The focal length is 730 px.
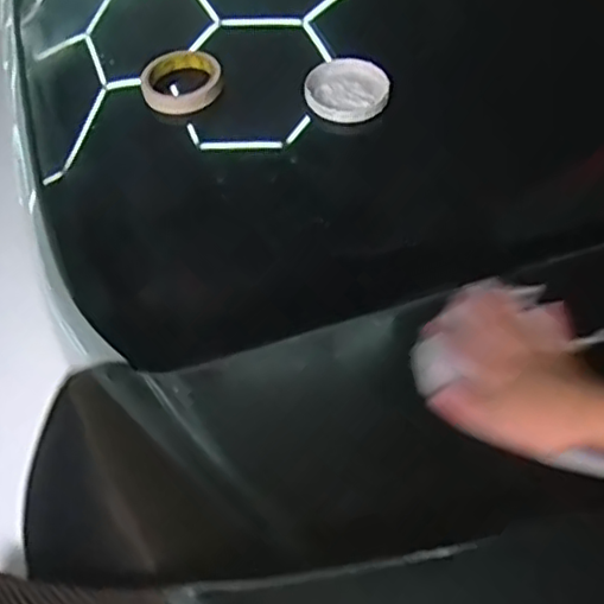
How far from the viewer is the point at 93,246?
2.499ft

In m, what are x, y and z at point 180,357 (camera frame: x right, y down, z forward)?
(-0.126, 0.058, 0.771)

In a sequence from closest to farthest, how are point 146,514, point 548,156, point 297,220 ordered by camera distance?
point 146,514 → point 297,220 → point 548,156

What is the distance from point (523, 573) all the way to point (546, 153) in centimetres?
116.7

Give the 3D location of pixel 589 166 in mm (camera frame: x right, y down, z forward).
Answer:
(576, -272, 1453)

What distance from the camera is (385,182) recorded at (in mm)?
1955

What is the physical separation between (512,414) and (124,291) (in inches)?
16.44

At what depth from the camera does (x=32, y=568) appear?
574 mm

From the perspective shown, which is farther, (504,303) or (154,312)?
(154,312)

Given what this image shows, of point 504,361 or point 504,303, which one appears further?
point 504,303

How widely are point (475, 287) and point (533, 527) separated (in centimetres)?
22.3

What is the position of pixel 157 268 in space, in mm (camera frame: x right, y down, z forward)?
(-151, -35, 771)

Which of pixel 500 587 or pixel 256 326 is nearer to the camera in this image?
pixel 500 587

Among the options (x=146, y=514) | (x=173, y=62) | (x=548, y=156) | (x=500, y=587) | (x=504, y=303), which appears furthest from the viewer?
(x=548, y=156)

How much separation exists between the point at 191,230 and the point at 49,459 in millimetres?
274

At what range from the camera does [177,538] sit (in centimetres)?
51.9

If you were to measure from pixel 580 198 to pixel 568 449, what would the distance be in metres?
1.157

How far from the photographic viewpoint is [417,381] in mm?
595

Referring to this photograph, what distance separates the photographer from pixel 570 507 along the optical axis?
0.497 m

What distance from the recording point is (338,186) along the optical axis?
2.425 ft

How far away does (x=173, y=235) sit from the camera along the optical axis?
0.769 metres

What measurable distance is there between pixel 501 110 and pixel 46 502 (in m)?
1.210

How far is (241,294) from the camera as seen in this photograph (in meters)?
0.770
